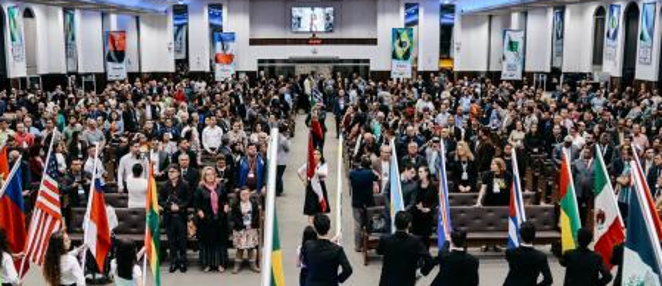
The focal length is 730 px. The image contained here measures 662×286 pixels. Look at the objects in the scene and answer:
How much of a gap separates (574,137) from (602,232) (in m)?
6.21

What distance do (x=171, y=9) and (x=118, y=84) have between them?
1387cm

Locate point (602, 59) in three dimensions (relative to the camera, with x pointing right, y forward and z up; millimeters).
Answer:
(10943, 29678, 3357)

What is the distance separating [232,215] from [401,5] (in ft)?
95.5

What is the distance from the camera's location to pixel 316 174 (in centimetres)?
1087

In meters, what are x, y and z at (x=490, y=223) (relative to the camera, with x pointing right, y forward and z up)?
(2.34, 10.75, -1.18)

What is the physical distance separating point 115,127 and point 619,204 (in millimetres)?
10988

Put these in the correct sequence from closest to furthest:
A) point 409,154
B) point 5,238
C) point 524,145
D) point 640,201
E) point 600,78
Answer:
point 640,201 → point 5,238 → point 409,154 → point 524,145 → point 600,78

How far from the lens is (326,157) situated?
1965cm

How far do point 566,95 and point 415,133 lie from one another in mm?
11748

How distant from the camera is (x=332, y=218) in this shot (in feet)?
43.3

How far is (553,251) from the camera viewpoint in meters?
10.8

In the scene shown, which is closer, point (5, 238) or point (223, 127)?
point (5, 238)

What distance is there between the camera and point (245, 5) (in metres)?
37.6

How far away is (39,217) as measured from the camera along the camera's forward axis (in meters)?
7.46

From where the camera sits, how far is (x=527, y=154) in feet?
45.5

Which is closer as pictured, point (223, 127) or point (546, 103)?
point (223, 127)

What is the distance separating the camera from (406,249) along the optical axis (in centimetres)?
684

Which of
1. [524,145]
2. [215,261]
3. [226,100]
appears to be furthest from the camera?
[226,100]

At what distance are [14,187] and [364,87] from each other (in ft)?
67.3

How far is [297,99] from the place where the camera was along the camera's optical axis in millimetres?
26940

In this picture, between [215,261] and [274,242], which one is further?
[215,261]

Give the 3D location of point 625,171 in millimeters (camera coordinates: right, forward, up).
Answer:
(4455, 11090, -436)
